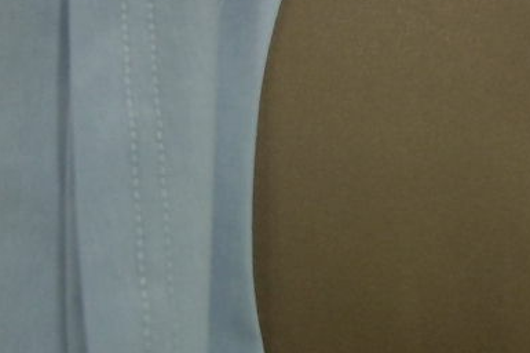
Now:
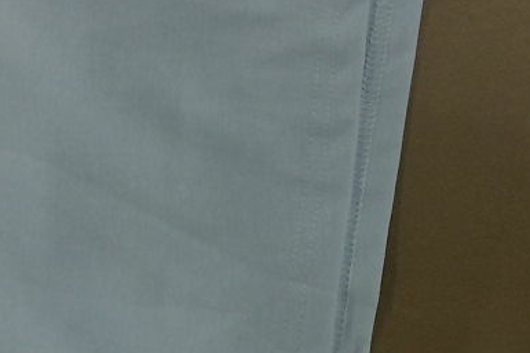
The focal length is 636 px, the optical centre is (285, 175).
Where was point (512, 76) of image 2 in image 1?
[513, 107]
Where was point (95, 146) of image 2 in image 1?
out of view
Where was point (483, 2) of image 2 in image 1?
[464, 1]
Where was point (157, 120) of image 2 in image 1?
out of view
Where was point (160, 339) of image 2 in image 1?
out of view
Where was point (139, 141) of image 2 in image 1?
out of view
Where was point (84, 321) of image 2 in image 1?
out of view
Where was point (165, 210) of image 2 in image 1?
out of view
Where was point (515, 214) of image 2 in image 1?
out of view
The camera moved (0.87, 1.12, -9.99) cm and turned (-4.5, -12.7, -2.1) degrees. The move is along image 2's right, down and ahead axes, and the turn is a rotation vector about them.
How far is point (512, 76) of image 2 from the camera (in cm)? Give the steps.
Match in image 1: (513, 107)
Lens distortion: small
Corrected for the turn = (513, 107) rotated by (4.5, 12.7, 2.1) degrees = (697, 57)
Shift in x = 697 − 512 = 185 px
Pixels from centre = 697 − 285 = 412 px
Depth = (focal length × move right − pixels from centre × move ahead) / shift = (636 × 0.87 − 412 × (-9.99)) / 185 = (553.32 − (-4115.88)) / 185 = 4669.2 / 185 = 25.2 cm
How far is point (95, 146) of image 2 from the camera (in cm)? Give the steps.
Match in image 1: out of view, so can't triangulate
Estimated depth ≈ 26.9 cm
